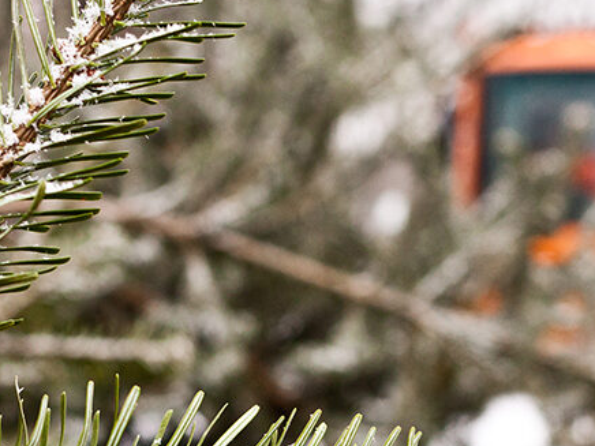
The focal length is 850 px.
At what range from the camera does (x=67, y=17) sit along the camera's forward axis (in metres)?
0.37

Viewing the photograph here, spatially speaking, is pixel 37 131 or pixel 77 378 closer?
pixel 37 131

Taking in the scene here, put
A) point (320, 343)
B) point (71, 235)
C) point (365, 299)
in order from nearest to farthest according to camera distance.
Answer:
point (71, 235)
point (365, 299)
point (320, 343)

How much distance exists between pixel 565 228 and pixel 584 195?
48.0 inches

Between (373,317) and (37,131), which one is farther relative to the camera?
(373,317)

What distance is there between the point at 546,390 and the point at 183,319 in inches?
27.9

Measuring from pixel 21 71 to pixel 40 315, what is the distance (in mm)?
1179

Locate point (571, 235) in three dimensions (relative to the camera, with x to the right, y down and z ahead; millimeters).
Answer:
(1998, 98, 6442)

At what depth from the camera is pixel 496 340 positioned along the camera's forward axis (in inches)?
61.7

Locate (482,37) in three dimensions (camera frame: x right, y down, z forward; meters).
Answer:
(0.40, -0.41, 1.94)

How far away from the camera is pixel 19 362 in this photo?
4.32 feet

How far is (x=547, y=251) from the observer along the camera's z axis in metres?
2.05

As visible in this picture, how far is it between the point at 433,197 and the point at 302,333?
1.64 ft

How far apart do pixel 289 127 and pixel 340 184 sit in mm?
295

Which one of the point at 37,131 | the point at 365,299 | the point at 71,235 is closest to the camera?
the point at 37,131

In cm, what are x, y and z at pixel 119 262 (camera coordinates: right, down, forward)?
(-36, 8, 166)

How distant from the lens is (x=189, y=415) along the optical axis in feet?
1.15

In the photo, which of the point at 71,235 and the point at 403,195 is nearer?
the point at 71,235

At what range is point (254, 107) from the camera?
6.01ft

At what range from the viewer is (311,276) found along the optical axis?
1714 millimetres

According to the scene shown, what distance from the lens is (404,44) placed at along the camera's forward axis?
2.19 metres

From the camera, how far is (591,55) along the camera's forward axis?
8.19 metres

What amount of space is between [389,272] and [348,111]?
0.43 meters
